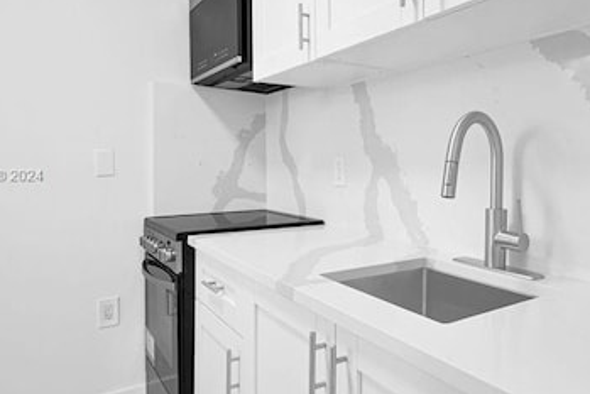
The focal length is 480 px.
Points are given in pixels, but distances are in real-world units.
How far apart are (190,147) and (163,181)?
8.0 inches

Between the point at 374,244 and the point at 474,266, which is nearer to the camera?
the point at 474,266

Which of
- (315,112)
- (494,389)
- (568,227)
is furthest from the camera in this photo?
(315,112)

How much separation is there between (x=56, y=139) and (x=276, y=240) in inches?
45.2

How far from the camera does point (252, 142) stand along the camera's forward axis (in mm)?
2547

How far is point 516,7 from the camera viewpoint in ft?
3.05

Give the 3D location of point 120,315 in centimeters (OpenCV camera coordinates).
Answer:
(-78, 54, 239)

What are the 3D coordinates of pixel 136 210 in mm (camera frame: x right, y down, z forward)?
(-718, 58, 2383)

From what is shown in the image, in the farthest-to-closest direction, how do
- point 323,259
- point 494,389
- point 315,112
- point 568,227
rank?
point 315,112
point 323,259
point 568,227
point 494,389

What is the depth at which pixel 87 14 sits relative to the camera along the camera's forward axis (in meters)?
2.25

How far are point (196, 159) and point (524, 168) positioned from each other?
1.63 metres

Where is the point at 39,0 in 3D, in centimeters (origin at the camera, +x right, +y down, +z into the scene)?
(-105, -83, 218)

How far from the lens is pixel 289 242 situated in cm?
167

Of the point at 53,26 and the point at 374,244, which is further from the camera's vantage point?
the point at 53,26

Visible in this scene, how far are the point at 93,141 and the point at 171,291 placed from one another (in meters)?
0.84

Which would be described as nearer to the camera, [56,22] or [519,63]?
[519,63]

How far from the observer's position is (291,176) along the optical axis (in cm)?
235

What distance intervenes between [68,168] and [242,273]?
1.26m

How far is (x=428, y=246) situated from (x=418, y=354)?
2.78 feet

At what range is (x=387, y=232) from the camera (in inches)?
67.5

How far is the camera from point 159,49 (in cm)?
239

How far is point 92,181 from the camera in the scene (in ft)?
7.55

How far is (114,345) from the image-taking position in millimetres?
2386
